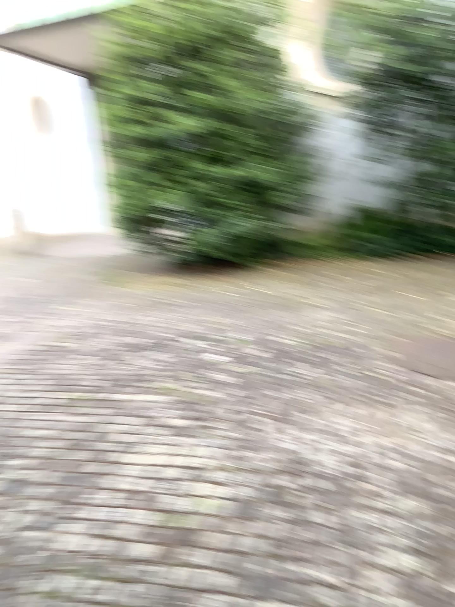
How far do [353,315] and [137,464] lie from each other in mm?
2930

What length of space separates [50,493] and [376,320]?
329cm

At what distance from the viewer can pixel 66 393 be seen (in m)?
3.70

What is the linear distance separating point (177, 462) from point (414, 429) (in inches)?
50.7

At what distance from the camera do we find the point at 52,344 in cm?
491

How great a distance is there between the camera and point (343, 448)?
262 centimetres

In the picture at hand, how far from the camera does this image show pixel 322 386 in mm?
3396

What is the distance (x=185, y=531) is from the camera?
213 centimetres

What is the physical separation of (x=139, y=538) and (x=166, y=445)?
74 cm

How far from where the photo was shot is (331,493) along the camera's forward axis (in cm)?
227

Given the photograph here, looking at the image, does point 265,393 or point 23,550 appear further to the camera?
point 265,393

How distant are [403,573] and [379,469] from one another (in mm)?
640

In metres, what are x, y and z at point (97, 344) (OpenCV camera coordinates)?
(-1.24, 0.40, 4.78)

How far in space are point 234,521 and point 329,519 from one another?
1.31 ft

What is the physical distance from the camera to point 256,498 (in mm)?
2295

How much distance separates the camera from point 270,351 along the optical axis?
4168 millimetres

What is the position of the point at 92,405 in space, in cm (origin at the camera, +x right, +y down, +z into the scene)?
(-93, 71, 346)

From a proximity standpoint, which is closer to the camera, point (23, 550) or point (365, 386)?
point (23, 550)

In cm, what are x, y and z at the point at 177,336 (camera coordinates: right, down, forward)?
(-48, 33, 474)

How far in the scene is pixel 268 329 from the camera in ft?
15.4
